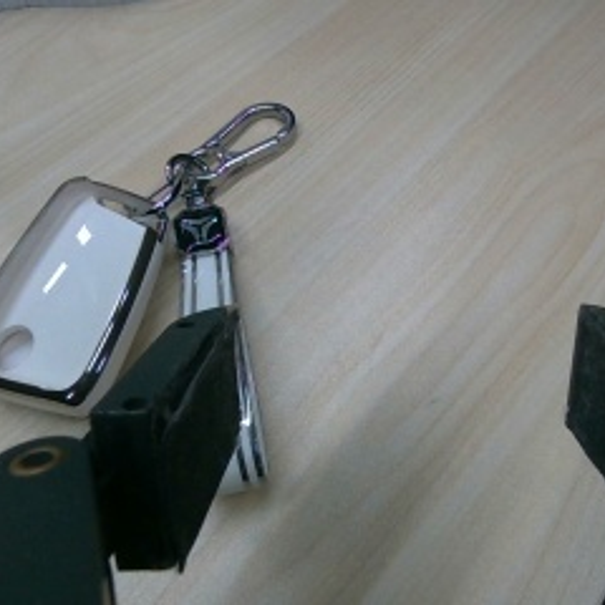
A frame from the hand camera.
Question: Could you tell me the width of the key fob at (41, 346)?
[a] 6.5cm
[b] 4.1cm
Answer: [b]

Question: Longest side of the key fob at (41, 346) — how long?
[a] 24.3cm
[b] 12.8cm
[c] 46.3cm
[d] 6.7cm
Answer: [d]

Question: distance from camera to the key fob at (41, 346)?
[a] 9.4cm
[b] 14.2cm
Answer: [b]

